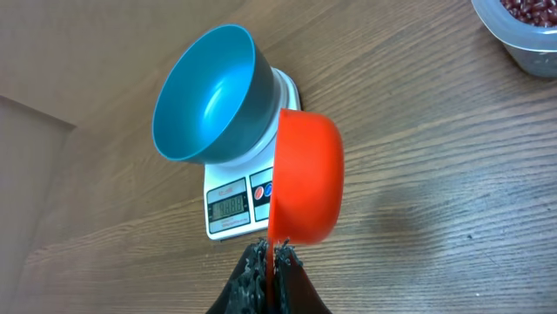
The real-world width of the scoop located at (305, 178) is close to 2.8 centimeters.
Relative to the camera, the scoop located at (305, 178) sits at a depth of 10.4 centimeters.
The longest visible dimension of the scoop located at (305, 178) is 5.3 centimeters.
